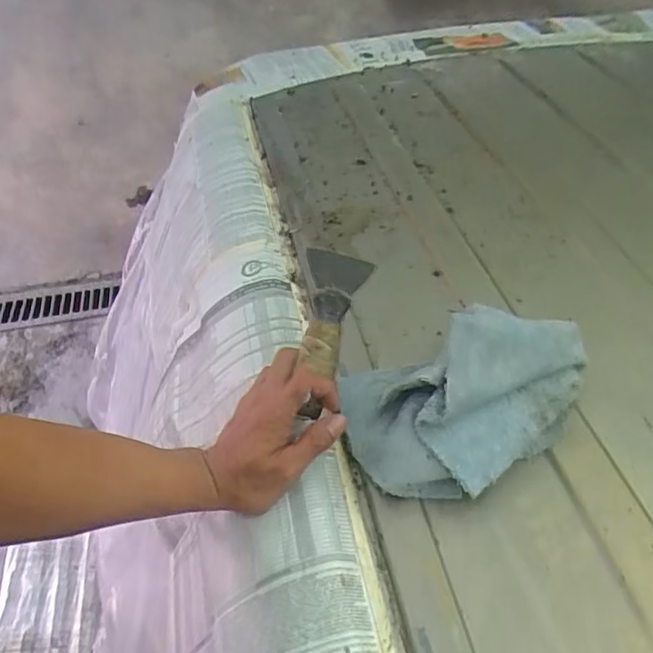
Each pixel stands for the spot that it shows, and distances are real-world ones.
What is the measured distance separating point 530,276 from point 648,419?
0.687ft

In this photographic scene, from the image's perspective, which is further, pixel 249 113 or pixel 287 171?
pixel 249 113

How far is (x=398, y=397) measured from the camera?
487 millimetres

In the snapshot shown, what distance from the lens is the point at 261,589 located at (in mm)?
434

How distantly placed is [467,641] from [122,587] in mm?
705

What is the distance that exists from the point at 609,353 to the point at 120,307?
1001 mm

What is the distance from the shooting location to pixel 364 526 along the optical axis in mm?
460

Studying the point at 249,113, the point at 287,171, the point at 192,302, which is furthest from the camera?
the point at 249,113

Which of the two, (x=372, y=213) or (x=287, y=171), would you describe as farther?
(x=287, y=171)

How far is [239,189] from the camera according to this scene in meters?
0.799

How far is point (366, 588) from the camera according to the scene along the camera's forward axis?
426 mm

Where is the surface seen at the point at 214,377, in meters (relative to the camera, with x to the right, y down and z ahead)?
(-0.116, 0.052, 0.600)

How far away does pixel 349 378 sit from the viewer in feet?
1.770

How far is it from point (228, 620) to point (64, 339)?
2.561 m

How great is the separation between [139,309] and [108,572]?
0.453 meters

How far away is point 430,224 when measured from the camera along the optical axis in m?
0.705

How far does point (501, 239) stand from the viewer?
69.0cm

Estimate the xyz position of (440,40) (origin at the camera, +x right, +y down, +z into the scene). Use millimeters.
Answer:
(234, -587, 1189)

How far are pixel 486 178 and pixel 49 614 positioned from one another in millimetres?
1271

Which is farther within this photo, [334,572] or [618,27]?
[618,27]

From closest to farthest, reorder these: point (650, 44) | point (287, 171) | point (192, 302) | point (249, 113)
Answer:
point (192, 302)
point (287, 171)
point (249, 113)
point (650, 44)

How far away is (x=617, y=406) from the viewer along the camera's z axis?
0.497 m

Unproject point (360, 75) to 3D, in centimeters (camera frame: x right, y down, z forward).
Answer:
(6.4, -47.7, 110.1)
